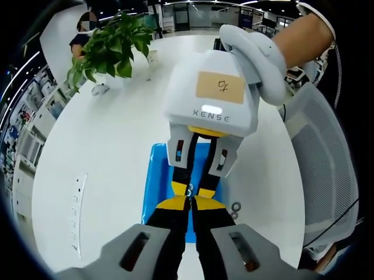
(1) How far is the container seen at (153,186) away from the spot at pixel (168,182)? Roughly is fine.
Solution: 0.04m or so.
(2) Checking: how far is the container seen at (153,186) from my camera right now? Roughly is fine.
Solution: It's 0.20m away.
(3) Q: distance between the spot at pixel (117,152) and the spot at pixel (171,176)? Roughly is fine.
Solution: Approximately 0.16m.
